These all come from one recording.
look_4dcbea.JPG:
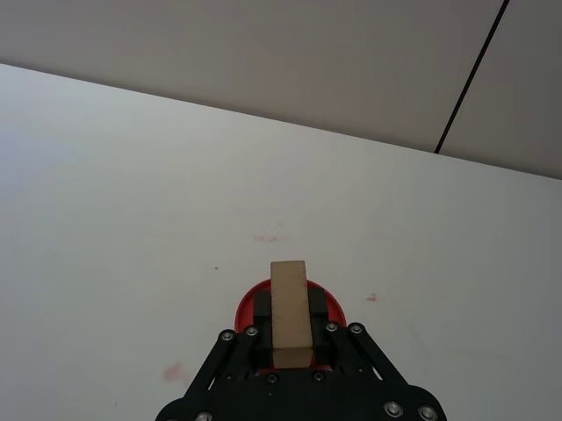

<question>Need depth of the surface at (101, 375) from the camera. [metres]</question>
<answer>0.179</answer>
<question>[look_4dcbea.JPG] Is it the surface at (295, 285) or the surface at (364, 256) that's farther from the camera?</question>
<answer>surface at (364, 256)</answer>
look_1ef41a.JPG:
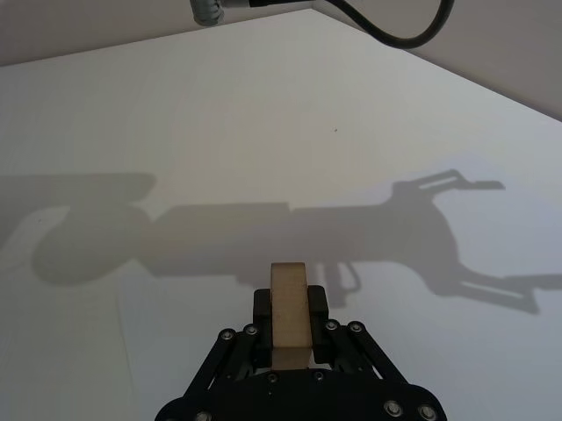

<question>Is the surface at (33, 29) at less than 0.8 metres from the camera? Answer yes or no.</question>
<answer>yes</answer>
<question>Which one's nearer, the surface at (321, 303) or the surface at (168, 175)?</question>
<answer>surface at (321, 303)</answer>
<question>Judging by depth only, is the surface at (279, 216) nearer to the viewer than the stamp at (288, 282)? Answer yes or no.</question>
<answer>no</answer>
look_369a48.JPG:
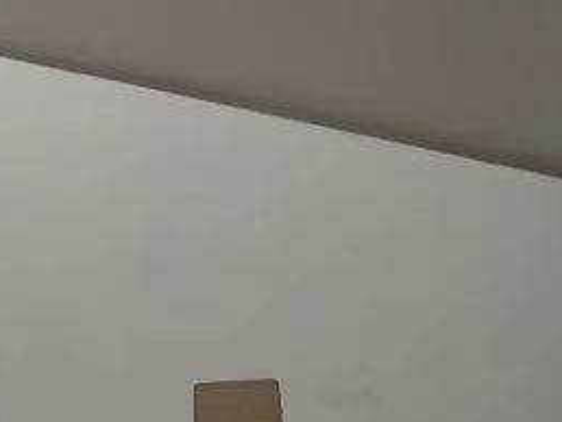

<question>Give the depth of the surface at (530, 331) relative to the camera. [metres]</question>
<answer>0.355</answer>
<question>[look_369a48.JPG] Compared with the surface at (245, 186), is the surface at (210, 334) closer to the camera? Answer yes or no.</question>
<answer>yes</answer>
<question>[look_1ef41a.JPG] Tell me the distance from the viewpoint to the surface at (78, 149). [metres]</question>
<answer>0.319</answer>
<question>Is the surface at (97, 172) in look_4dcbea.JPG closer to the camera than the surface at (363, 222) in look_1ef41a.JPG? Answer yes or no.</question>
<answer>no</answer>
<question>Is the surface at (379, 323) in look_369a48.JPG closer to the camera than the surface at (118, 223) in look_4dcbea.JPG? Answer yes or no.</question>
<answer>no</answer>
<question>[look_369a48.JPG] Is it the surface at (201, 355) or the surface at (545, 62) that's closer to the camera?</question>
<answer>surface at (201, 355)</answer>
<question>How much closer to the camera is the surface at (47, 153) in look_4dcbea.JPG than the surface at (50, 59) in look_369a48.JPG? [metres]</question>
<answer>0.175</answer>
